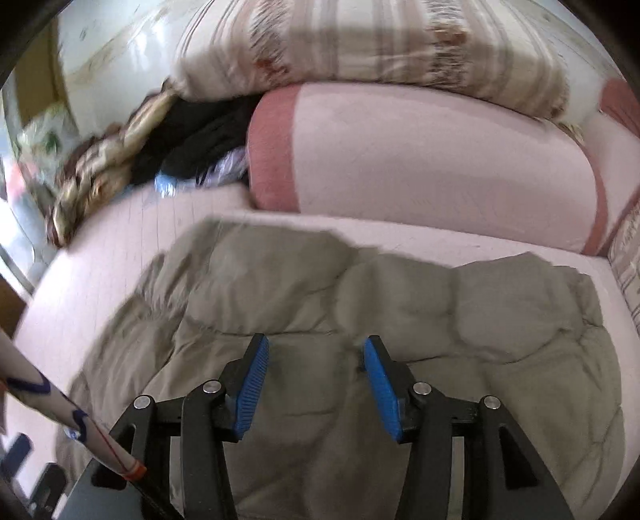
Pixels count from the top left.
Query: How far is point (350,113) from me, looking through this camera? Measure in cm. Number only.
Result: 33.2
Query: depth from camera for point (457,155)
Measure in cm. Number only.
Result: 31.1
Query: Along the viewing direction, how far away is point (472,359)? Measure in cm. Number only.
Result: 12.3
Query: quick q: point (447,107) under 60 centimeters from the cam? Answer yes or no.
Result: yes
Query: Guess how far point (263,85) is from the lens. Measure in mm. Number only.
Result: 365
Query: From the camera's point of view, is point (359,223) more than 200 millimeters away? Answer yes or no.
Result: yes
